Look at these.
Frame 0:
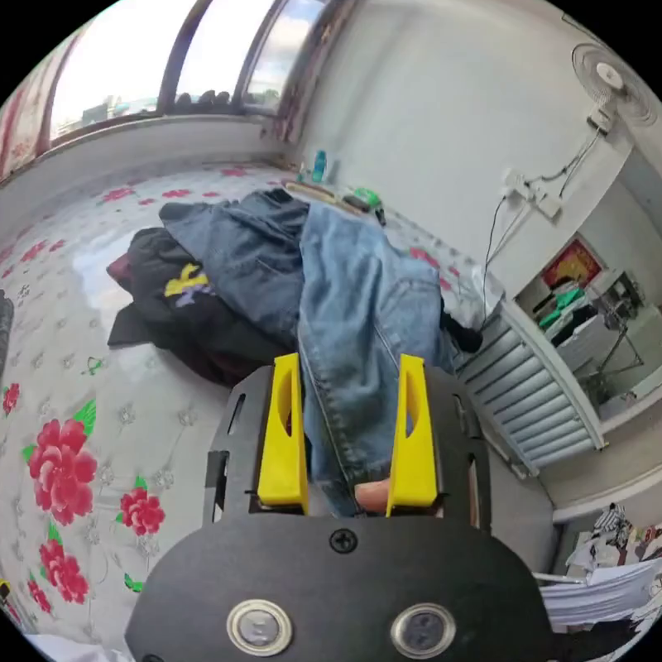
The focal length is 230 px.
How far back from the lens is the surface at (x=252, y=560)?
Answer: 3.4 centimetres
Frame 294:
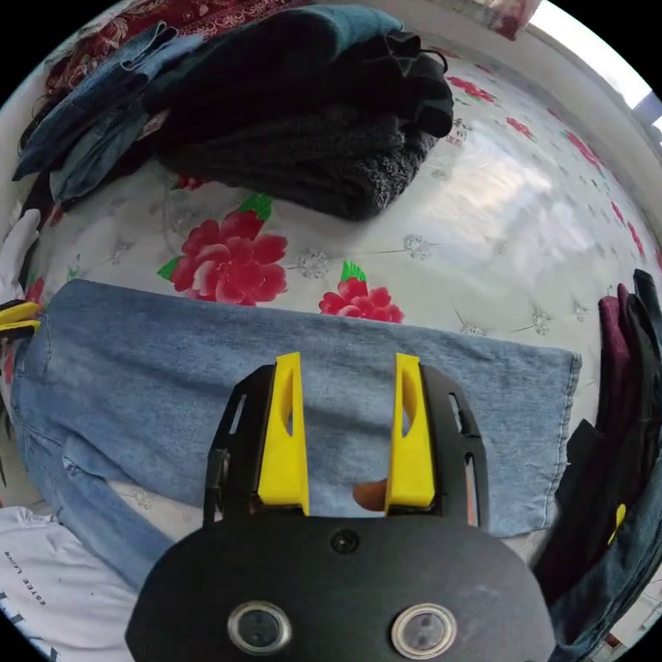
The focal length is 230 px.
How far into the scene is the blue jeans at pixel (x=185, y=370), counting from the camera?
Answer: 19.8 centimetres
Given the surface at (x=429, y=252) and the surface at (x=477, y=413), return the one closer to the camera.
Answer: the surface at (x=477, y=413)
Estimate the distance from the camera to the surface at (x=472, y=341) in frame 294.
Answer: 20.5 centimetres
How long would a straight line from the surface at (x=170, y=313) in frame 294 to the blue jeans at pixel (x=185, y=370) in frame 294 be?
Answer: 6.6 centimetres
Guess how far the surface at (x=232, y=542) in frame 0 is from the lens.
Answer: 3.8 centimetres
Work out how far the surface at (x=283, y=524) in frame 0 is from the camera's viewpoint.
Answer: 4.3 centimetres
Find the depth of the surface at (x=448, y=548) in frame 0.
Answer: 3.4 centimetres
